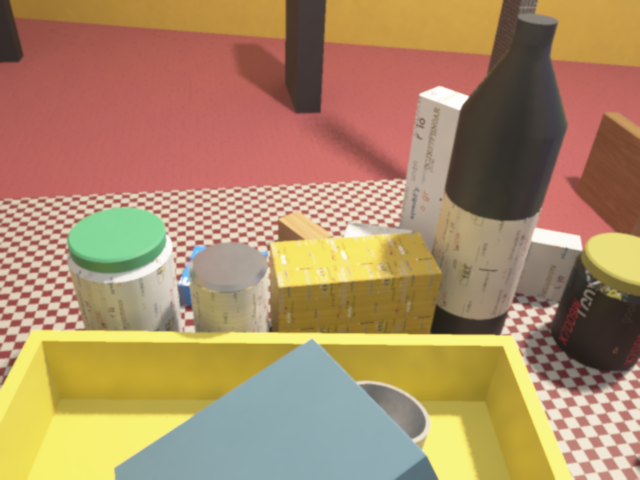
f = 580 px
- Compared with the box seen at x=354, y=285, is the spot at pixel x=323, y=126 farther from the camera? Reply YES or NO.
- YES
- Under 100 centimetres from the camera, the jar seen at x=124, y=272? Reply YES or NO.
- YES
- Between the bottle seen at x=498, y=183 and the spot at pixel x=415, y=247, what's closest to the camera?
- The bottle seen at x=498, y=183
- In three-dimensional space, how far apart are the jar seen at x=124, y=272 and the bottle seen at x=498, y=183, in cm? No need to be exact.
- Approx. 31 centimetres
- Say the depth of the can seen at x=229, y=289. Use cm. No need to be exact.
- Approx. 46 centimetres
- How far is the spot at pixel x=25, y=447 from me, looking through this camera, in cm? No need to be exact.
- Approx. 44 centimetres
